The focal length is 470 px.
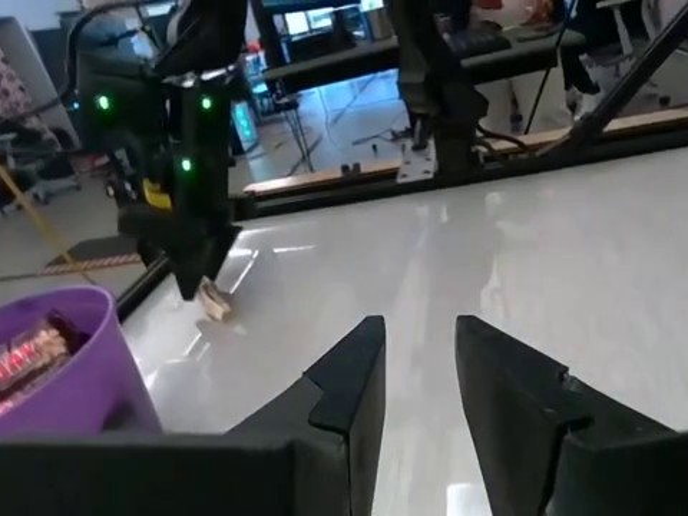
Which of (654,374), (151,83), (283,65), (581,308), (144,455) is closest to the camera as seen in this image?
(144,455)

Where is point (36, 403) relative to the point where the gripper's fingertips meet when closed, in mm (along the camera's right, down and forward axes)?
(-157, 45, 111)

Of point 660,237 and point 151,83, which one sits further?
point 151,83

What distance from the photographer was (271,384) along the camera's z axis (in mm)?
353

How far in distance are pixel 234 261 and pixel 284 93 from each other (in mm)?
761

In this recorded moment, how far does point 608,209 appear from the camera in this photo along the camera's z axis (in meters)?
0.44

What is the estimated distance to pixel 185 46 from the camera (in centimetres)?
40.8

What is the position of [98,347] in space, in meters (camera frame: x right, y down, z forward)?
(-0.125, 0.046, 0.247)

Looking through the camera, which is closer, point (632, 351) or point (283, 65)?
point (632, 351)

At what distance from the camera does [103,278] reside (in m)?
2.91

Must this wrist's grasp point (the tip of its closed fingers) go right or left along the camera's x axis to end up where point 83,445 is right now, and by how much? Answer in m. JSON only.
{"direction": "left", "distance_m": 0.038}

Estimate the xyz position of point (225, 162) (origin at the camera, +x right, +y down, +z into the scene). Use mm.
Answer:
(-111, -90, 450)

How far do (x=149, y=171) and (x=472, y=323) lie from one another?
39.2 centimetres

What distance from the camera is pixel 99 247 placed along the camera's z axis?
11.182ft

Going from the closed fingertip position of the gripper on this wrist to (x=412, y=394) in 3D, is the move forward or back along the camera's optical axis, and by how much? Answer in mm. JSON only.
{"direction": "forward", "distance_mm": 195}

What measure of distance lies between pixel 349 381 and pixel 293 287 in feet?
1.34

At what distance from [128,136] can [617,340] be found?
41.9cm

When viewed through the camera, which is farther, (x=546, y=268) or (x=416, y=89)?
(x=416, y=89)

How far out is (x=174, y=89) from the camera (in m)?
0.43

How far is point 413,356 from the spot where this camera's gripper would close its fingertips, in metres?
0.24

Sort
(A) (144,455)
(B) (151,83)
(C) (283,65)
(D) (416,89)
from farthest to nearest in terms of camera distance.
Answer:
1. (C) (283,65)
2. (D) (416,89)
3. (B) (151,83)
4. (A) (144,455)

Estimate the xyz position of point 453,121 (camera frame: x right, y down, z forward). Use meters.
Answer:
(0.136, -0.169, 0.567)

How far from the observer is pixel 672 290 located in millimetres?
316

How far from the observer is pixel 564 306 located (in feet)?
1.10

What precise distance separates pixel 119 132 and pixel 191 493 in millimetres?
438

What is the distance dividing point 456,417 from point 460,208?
305 millimetres

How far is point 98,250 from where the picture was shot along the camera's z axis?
3355 millimetres
